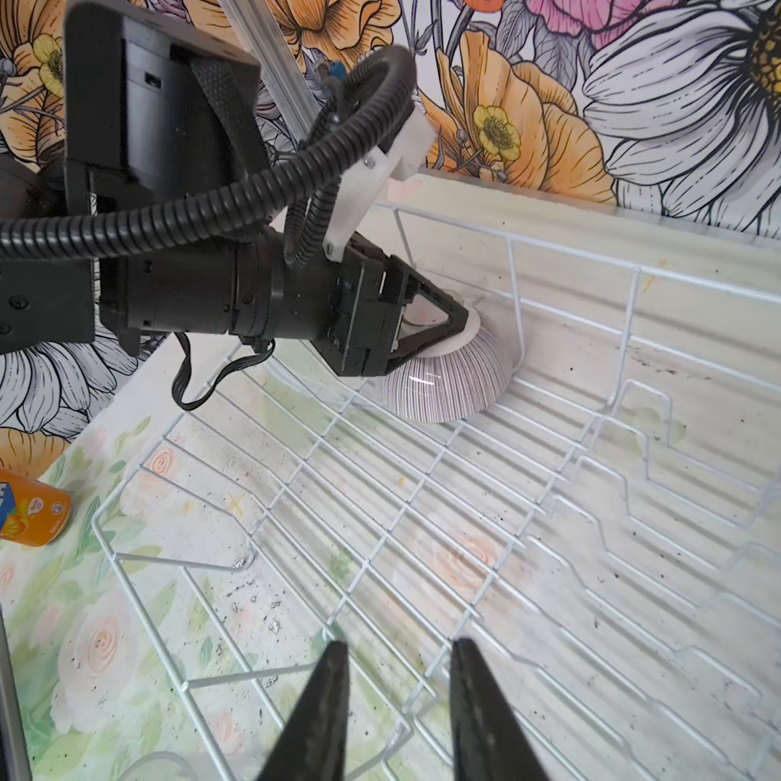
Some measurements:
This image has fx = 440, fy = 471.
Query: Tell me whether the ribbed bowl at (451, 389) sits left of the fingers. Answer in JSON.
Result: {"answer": false}
